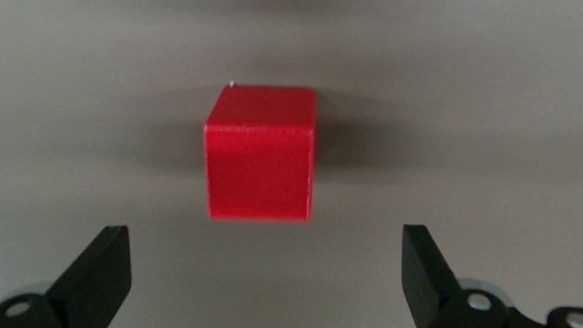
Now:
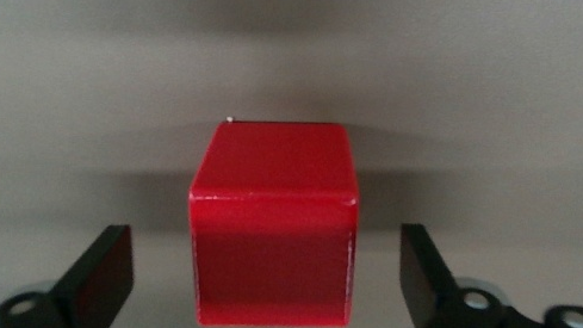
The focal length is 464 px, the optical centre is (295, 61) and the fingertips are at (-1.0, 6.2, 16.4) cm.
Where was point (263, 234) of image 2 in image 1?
[252, 154]
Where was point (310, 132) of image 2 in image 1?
[289, 92]
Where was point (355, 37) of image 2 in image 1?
[328, 21]
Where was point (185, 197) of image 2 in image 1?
[200, 131]
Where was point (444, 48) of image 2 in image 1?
[395, 30]
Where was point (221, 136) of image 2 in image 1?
[225, 94]
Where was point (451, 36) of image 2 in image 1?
[401, 19]
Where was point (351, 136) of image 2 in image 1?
[321, 96]
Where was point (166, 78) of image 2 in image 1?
[185, 51]
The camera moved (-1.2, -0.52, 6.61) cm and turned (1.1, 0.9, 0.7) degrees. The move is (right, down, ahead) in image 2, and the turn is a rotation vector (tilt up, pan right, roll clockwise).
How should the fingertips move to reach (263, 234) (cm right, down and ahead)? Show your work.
Same point in image 1: (252, 154)
Lens distortion: small
Without the rotation = (252, 154) rotated by (-1.1, -0.9, -0.7) degrees = (246, 164)
Parallax in y = 164 - 234 = -70 px
Pixels from centre = 164 - 61 = 103 px
Depth = (focal length * move down - pixels from centre * move ahead) / parallax = (464 * (-0.52) - 103 * 6.61) / (-70) = (-241.28 - 680.83) / (-70) = -922.11 / (-70) = 13.2 cm
Right of the camera = (x - centre x) * depth / focal length = (263 - 295) * 13.2 / 464 = -0.9 cm
Down from the camera = (y - centre y) * depth / focal length = (234 - 61) * 13.2 / 464 = 4.9 cm
Offset = (right, down, depth) - fingertips = (-0.9, 4.9, 13.2) - (-1.0, 6.2, 16.4) = (0.1, -1.3, -3.2) cm
Would closing now pinch that exact spot? maybe
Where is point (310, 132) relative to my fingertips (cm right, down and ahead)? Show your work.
Same point in image 1: (289, 92)
Lens distortion: small
Without the rotation = (289, 92) rotated by (-1.1, -0.9, -0.7) degrees = (282, 101)
Parallax in y = 101 - 132 = -31 px
Pixels from centre = 101 - 61 = 40 px
Depth = (focal length * move down - pixels from centre * move ahead) / parallax = (464 * (-0.52) - 40 * 6.61) / (-31) = (-241.28 - 264.4) / (-31) = -505.68 / (-31) = 16.3 cm
Right of the camera = (x - centre x) * depth / focal length = (310 - 295) * 16.3 / 464 = 0.5 cm
Down from the camera = (y - centre y) * depth / focal length = (132 - 61) * 16.3 / 464 = 2.5 cm
Offset = (right, down, depth) - fingertips = (0.5, 2.5, 16.3) - (-1.0, 6.2, 16.4) = (1.5, -3.7, -0.1) cm
Would closing now pinch that exact spot? no
